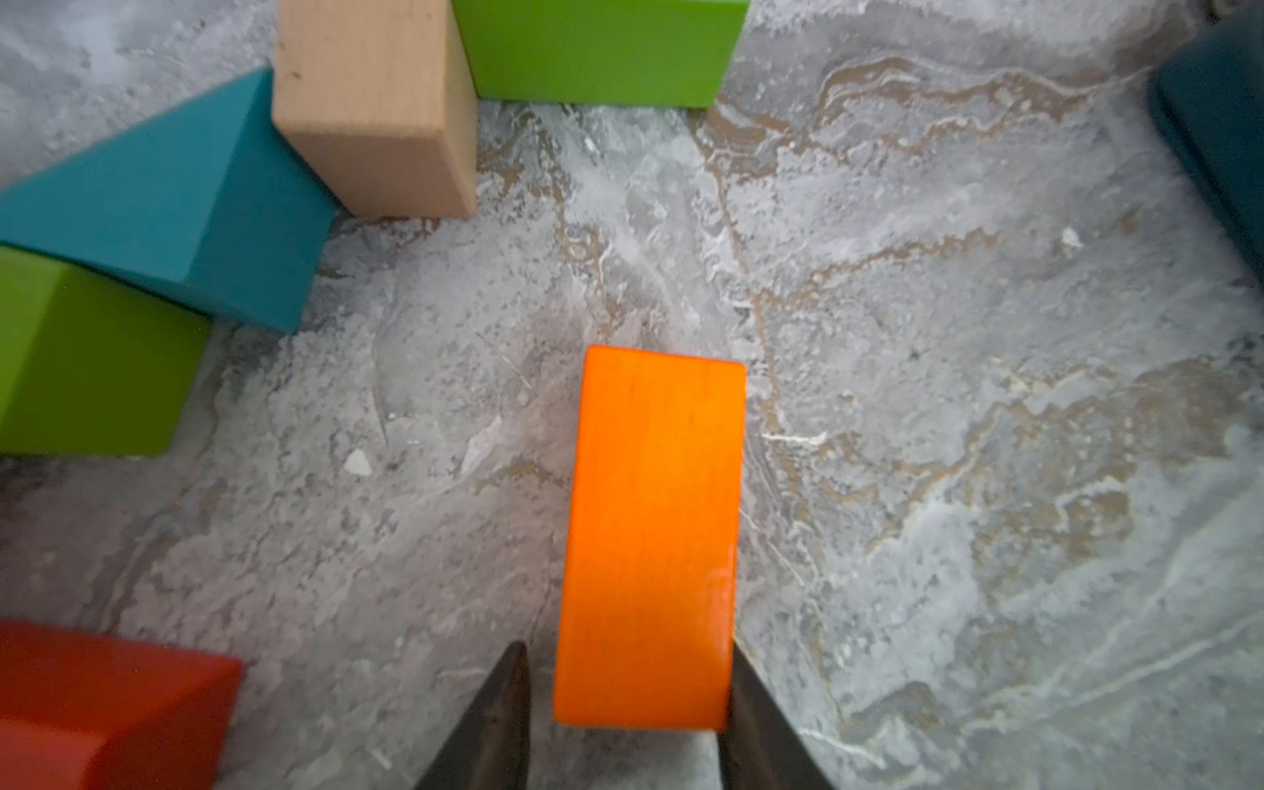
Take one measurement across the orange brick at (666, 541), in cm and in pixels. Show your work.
Real span ≈ 3.0 cm
Opposite edges: (567, 534), (737, 547)
Apparent span = √((737 − 567)² + (547 − 534)²) = 170 px
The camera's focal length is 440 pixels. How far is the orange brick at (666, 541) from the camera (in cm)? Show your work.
Distance = focal length × real span / apparent span = 440 × 3.0 / 170 = 7.8 cm
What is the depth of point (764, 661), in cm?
10.4
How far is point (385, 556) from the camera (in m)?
0.096
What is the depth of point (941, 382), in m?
0.116
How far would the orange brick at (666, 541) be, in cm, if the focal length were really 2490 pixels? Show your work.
Distance = focal length × real span / apparent span = 2490 × 3.0 / 170 = 43.9 cm
